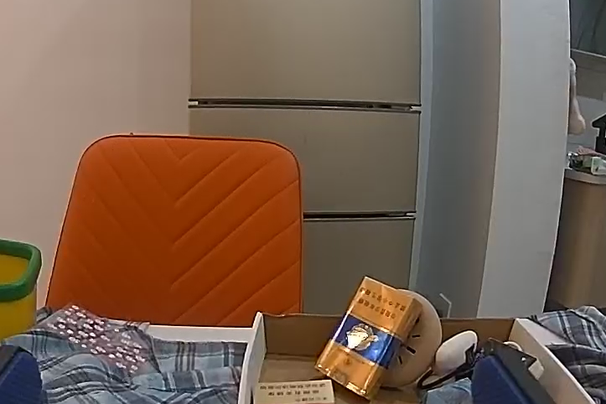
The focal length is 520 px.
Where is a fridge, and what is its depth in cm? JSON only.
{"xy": [303, 22], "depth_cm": 105.9}
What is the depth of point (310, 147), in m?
1.108
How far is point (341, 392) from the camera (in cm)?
38.0
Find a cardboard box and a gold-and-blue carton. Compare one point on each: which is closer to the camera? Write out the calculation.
Cardboard box: at (285, 347), depth: about 43.6 cm
Gold-and-blue carton: at (354, 359), depth: about 37.7 cm
Depths: 37.7 < 43.6
Answer: gold-and-blue carton
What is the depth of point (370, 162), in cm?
112.3
